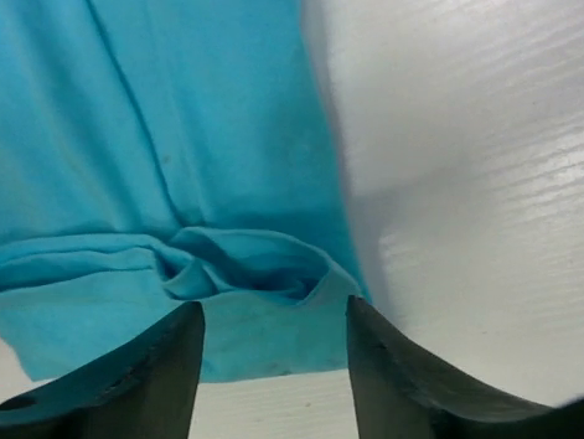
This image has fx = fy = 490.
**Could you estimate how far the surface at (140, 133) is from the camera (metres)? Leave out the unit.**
0.199

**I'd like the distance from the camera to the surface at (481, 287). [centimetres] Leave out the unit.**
19.3

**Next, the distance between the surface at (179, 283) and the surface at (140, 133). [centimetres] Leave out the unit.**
6.2

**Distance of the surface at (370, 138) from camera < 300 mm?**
Yes.

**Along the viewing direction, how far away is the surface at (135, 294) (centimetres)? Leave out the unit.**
22.2

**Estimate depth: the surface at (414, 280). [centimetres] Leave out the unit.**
19.9

